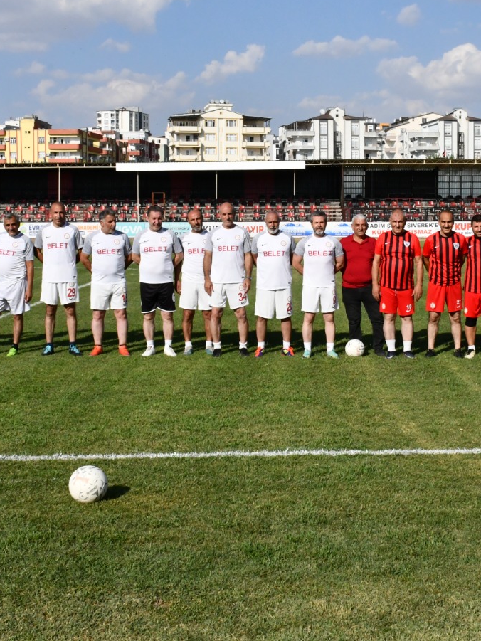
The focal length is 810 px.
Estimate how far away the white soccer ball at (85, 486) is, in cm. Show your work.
Edge pixels: (68, 484), (107, 484)
Physical size ≈ 25.7 cm
Size in the image = 107 - 68 = 39 px
Distance = focal length * physical size / size in the image = 810 * 25.7 / 39 = 533.8 cm
